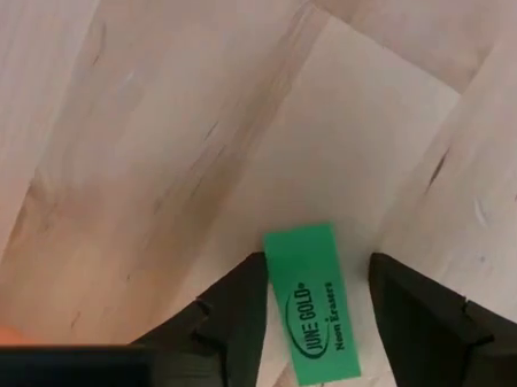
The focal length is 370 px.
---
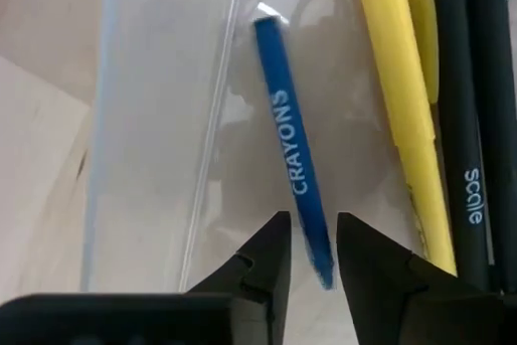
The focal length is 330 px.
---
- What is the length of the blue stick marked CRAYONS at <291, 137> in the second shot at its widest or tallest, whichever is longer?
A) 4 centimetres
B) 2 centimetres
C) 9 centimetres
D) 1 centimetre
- C)
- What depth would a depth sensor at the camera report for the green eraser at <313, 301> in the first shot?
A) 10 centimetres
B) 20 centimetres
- A)
